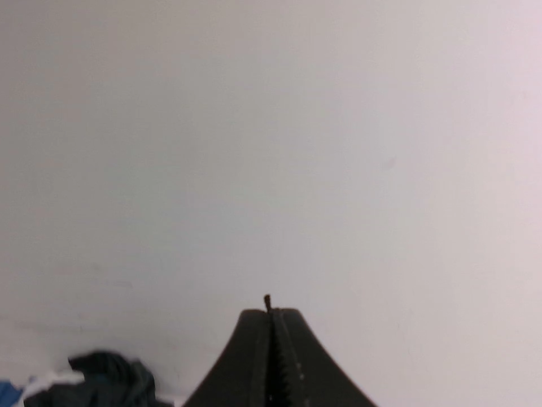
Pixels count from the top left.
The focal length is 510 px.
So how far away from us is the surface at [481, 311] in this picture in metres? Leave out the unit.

0.403

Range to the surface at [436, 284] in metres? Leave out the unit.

0.403

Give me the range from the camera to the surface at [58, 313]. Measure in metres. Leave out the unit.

0.456

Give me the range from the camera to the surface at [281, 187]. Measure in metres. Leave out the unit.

0.403

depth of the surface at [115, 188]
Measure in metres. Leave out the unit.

0.419

